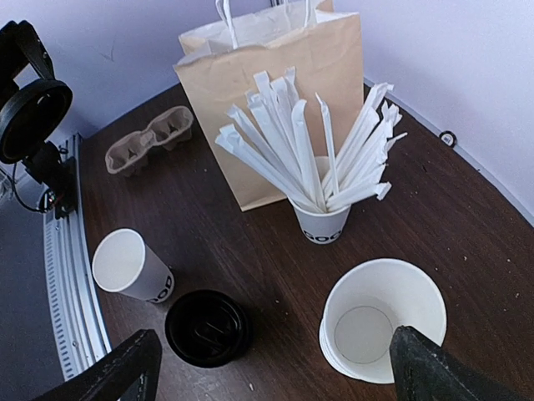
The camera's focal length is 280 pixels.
<question>If you convert top-origin pixel y to y-up coordinates using y' = height - y, which has the smaller y', the cup or the lid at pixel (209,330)? Answer in JSON.</question>
<answer>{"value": "the lid"}</answer>
<question>Pick the item nearer the photo's right edge: the lid or the cup? Answer in JSON.</question>
<answer>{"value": "the lid"}</answer>
<question>Copying the photo's arrangement of the cup and the lid onto a shelf, which side would the lid occupy, left or right? Answer in JSON.</question>
<answer>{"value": "right"}</answer>
<question>After mirroring the image left-to-right, which would appear higher, the lid or the cup? Answer in JSON.</question>
<answer>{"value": "the cup"}</answer>
